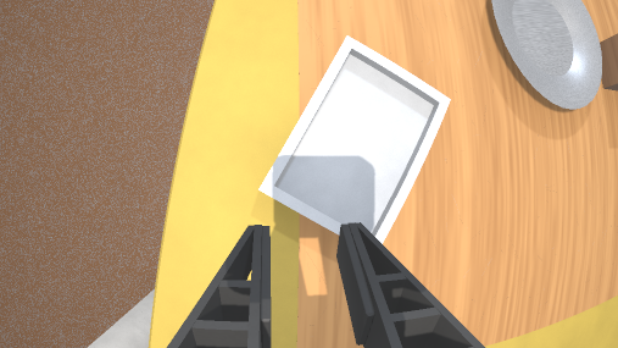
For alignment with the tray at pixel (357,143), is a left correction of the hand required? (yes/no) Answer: no
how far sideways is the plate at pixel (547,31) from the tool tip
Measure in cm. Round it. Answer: Probably 25 centimeters right.
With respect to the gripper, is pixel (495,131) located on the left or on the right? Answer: Right, I think.
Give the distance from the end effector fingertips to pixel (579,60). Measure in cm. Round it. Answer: 33 centimeters from the fingertips.
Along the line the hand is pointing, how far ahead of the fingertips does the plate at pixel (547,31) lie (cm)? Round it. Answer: Roughly 18 centimeters.
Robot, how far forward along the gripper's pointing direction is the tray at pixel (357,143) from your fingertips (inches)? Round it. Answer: The tray at pixel (357,143): 5 inches.
